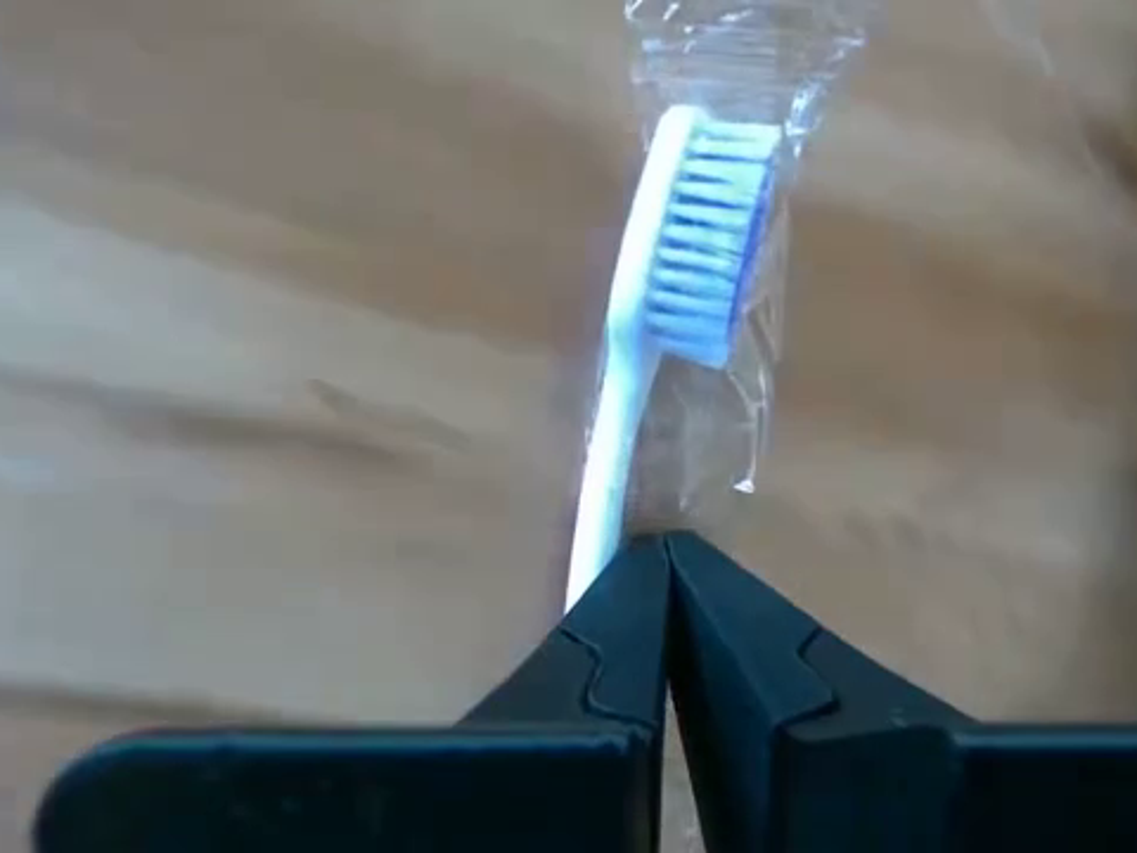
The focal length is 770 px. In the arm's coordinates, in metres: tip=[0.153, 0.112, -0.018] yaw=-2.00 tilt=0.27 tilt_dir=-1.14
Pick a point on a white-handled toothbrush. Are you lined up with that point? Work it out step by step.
White-handled toothbrush: at (657, 354)
Where the gripper would land: (675, 554)
Offset right in the image ≈ -0.004 m
Offset up in the image ≈ 0.029 m
Image right, in the arm's axes = (cos(yaw), sin(yaw)) = (cos(-2.00), sin(-2.00)) = (-0.416, -0.909)
Image up, in the arm's axes = (-sin(yaw), cos(yaw)) = (0.909, -0.416)
Move = offset right × image right + offset up × image up = -0.004 × (-0.416, -0.909) + 0.029 × (0.909, -0.416) = (0.028, -0.008) m
Target = tip + move = (0.153, 0.112) + (0.028, -0.008) = (0.181, 0.104) m
Length of the move = √(0.028² + (-0.008)²) = 0.029 m
Lined up (within 0.02 m)? 0.029 ≥ 0.02, so no
